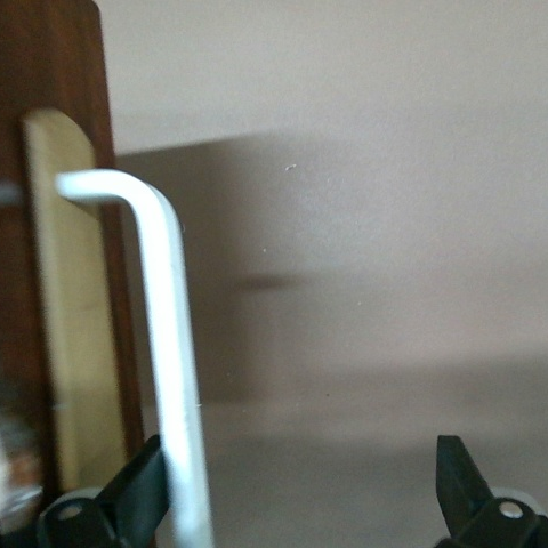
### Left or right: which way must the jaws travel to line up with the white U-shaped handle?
Left, that's it.

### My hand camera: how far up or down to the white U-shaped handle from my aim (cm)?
Approximately 9.4 cm up.

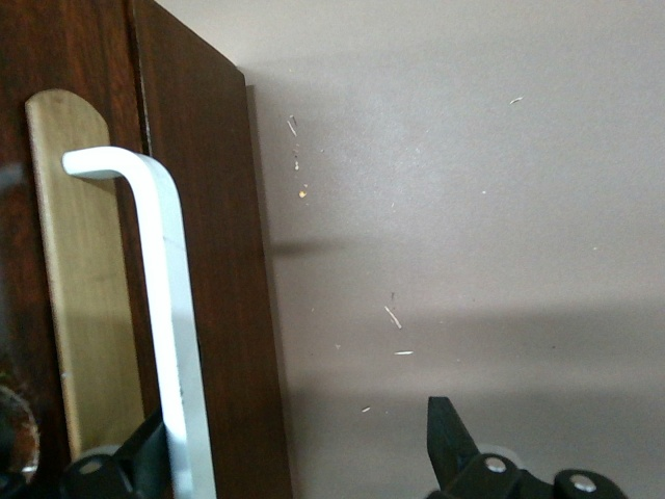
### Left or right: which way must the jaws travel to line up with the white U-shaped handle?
Left, that's it.

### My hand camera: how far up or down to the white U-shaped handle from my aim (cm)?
Approximately 8.6 cm up.

